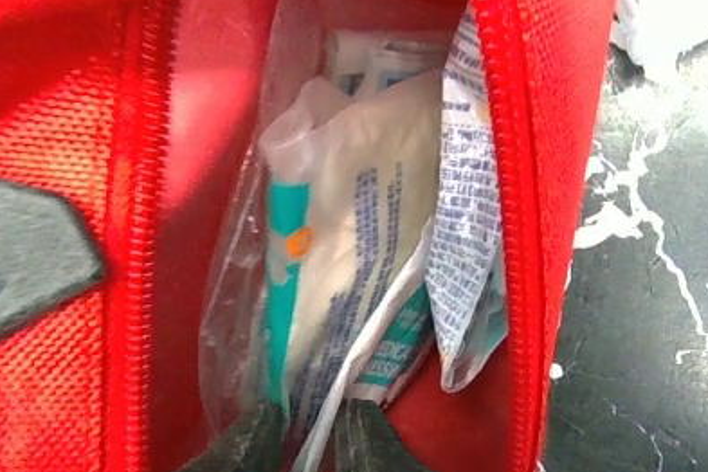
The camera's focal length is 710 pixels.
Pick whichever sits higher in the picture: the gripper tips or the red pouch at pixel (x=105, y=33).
the red pouch at pixel (x=105, y=33)

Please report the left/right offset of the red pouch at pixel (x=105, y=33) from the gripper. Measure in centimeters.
2.2 left

